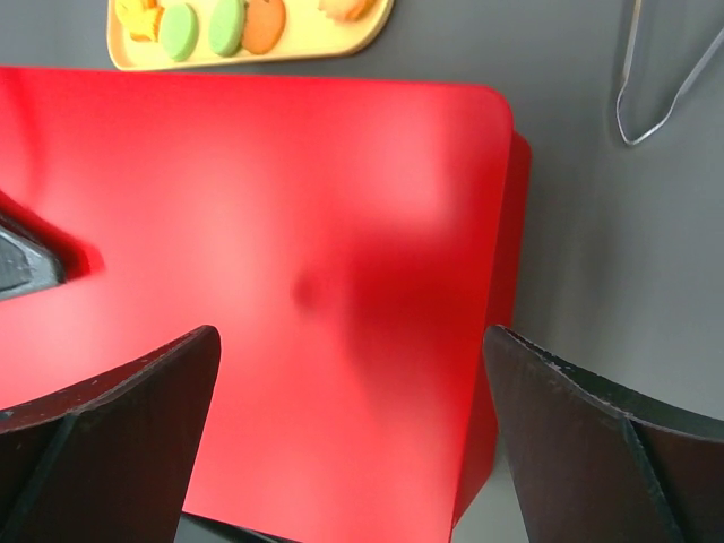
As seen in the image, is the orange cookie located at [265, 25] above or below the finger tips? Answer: above
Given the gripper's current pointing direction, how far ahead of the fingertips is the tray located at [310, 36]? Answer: approximately 0.231 m
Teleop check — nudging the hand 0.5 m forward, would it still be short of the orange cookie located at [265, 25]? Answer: no
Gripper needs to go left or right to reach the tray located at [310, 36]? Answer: left
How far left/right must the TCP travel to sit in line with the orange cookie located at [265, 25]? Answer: 0.063 m to the left
